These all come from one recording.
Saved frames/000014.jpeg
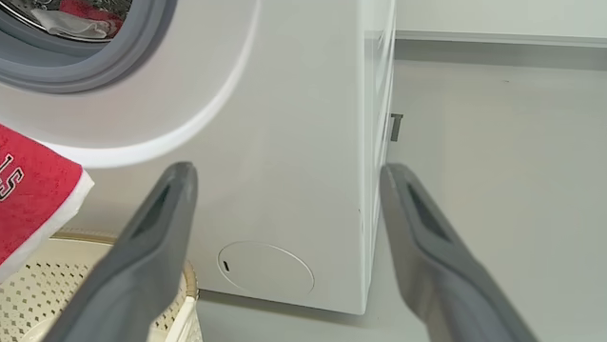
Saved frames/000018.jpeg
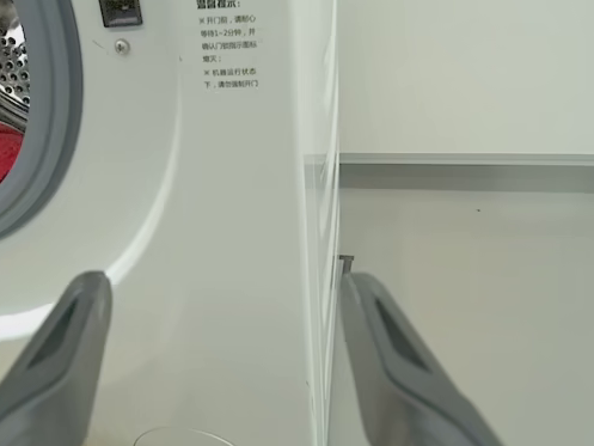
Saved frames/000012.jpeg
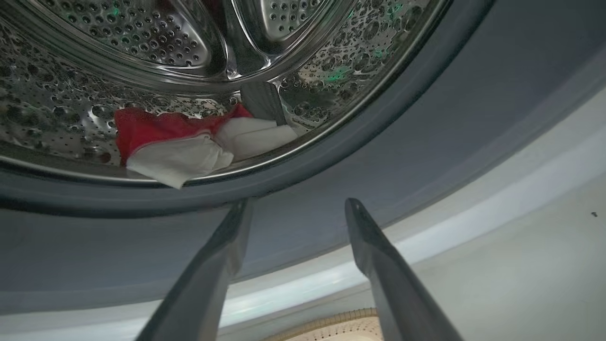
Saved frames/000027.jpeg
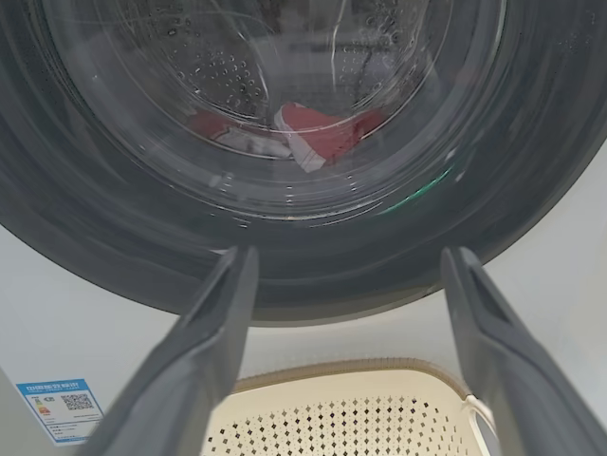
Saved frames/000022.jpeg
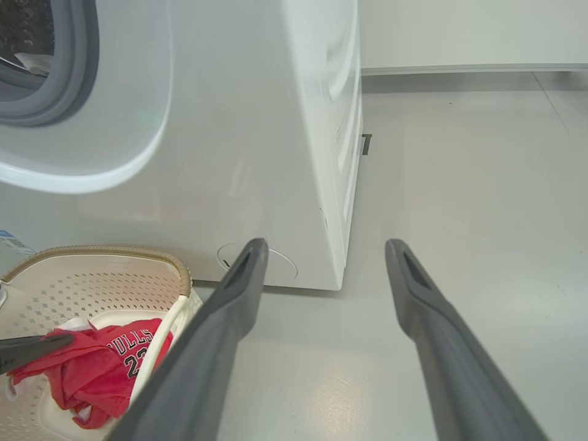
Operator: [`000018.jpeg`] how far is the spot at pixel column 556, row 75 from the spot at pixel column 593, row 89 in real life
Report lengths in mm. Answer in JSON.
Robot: {"answer_mm": 53}
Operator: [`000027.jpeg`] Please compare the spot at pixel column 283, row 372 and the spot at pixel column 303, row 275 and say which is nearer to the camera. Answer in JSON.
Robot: {"answer": "spot at pixel column 303, row 275"}
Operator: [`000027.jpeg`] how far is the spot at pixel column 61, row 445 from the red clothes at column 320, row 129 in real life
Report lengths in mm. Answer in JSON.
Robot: {"answer_mm": 427}
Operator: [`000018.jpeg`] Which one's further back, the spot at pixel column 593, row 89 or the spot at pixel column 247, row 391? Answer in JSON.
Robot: {"answer": "spot at pixel column 593, row 89"}
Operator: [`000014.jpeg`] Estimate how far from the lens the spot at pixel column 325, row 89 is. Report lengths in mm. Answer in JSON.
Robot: {"answer_mm": 327}
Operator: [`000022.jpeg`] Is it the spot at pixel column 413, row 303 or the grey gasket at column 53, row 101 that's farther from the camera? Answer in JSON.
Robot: {"answer": "grey gasket at column 53, row 101"}
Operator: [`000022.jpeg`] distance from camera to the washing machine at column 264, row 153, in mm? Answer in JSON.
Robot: {"answer_mm": 245}
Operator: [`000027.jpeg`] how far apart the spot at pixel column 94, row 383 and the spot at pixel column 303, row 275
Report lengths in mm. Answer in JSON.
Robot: {"answer_mm": 246}
